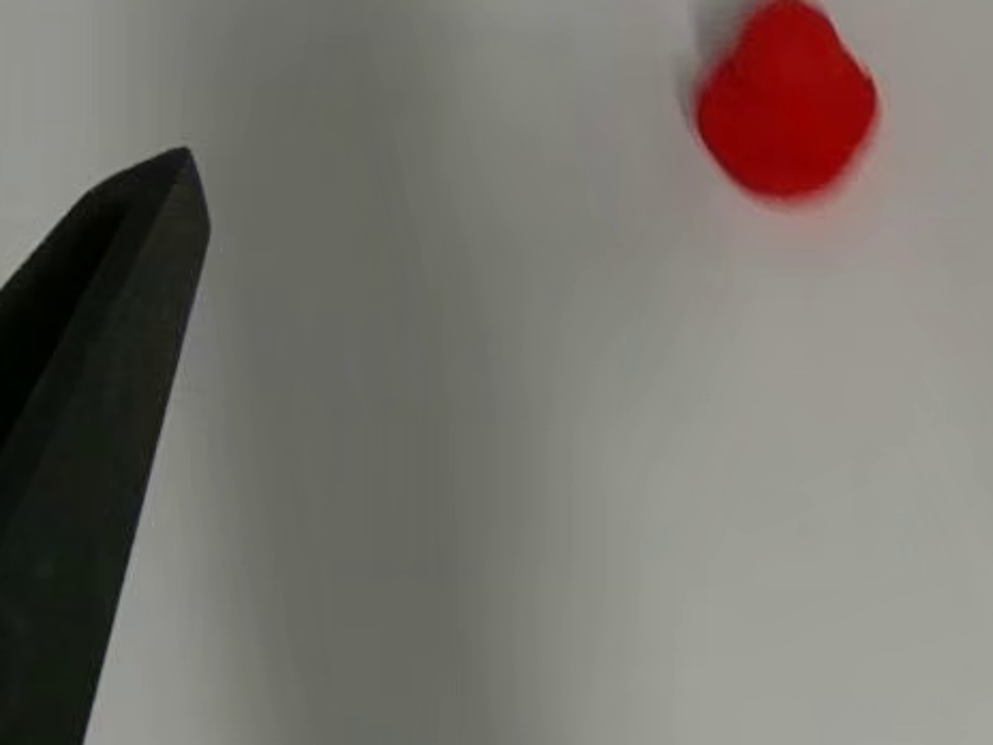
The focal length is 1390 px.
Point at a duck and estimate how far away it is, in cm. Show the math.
Pixel: (786, 99)
Edge pixels: (734, 183), (838, 34)
Size in pixels = sqrt((838 - 734)^2 + (183 - 34)^2) = 182 px
Actual size: about 4.6 cm
Depth = focal length * actual size / size in pixels = 1390 * 4.6 / 182 = 35.1 cm
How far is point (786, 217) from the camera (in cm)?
36.3
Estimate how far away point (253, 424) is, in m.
0.357
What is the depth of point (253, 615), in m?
0.341
